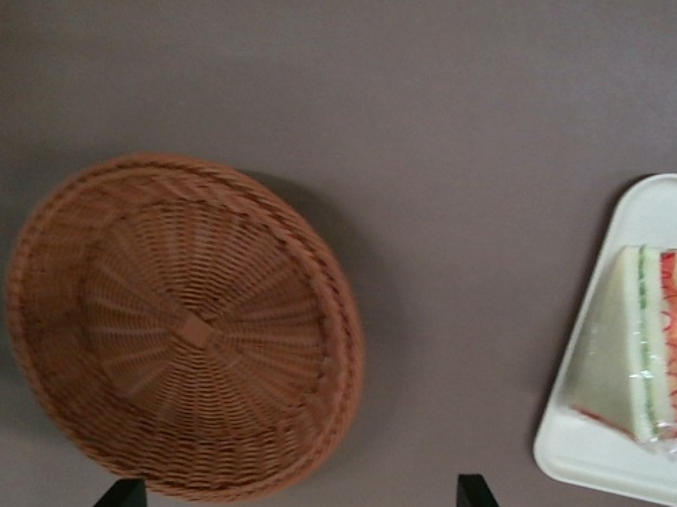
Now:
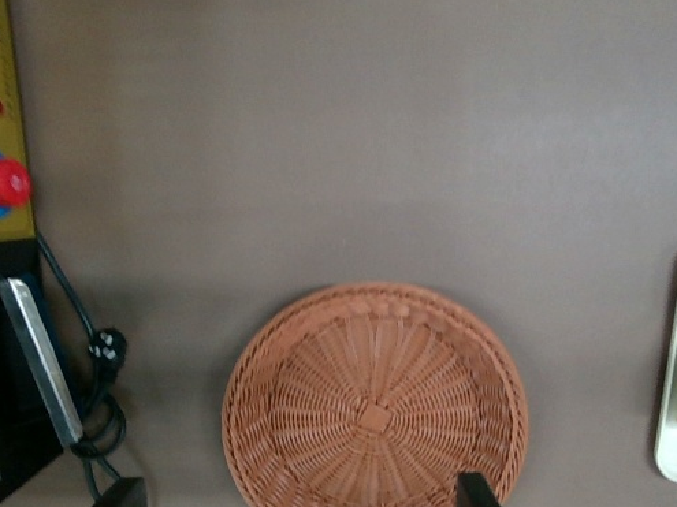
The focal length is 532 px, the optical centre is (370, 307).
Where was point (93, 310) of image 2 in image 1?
out of view
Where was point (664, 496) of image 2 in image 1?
[539, 491]
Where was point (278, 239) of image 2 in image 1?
[100, 87]
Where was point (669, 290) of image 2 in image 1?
[592, 240]
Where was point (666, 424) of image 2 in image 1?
[555, 408]
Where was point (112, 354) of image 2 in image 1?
out of view
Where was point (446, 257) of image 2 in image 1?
[306, 145]
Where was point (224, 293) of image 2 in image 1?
[37, 146]
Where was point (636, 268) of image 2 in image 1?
[553, 203]
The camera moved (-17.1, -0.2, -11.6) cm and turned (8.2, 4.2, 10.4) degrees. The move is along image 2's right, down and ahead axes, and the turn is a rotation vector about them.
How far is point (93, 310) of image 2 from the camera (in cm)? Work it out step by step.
Same point in image 1: out of view, so can't triangulate
Estimated depth ≈ 54.1 cm
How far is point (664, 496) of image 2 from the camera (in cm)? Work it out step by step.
Same point in image 1: (539, 491)
Lens distortion: small
Without the rotation = (539, 491) rotated by (-8.2, -4.2, -10.4) degrees = (544, 543)
Shift in x = 544 − 664 = -120 px
Pixels from centre = 544 − 370 = 174 px
Depth = (focal length × move right − pixels from centre × move ahead) / shift = (532 × (-17.1) − 174 × (-11.6)) / (-120) = (-9097.2 − (-2018.4)) / (-120) = -7078.8 / (-120) = 59.0 cm
